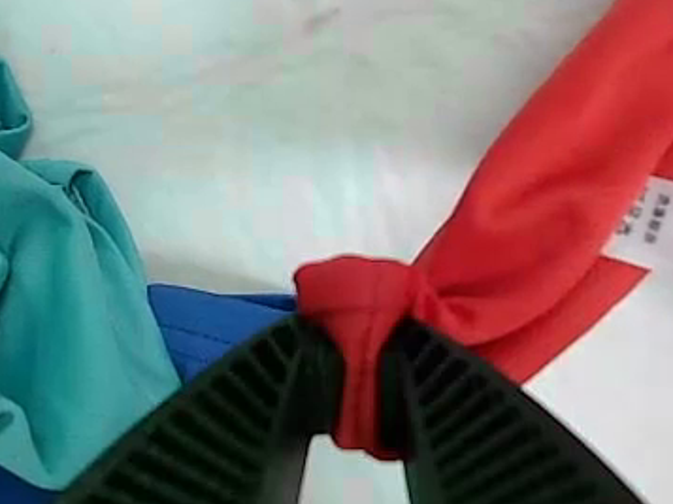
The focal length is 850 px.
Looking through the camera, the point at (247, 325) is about 0.234 meters away.
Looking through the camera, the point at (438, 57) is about 0.229 meters away.
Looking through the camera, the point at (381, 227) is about 0.245 meters away.
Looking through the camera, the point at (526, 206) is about 0.163 meters away.
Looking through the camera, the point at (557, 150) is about 0.163 meters away.
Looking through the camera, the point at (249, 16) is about 0.239 meters away.
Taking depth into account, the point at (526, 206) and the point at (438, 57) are 0.080 meters apart.
